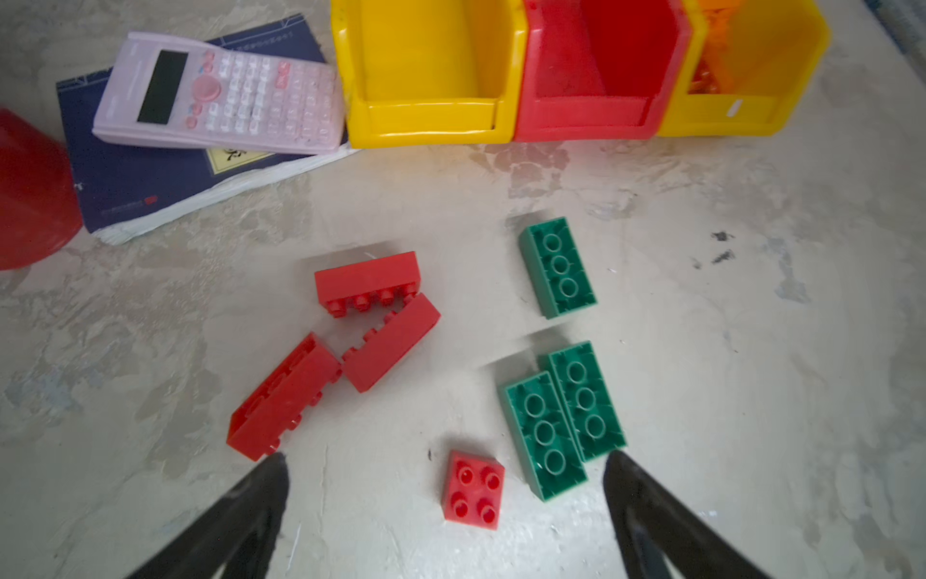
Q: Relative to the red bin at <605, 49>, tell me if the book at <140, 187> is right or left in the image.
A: Left
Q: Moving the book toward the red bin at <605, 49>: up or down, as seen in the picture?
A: Up
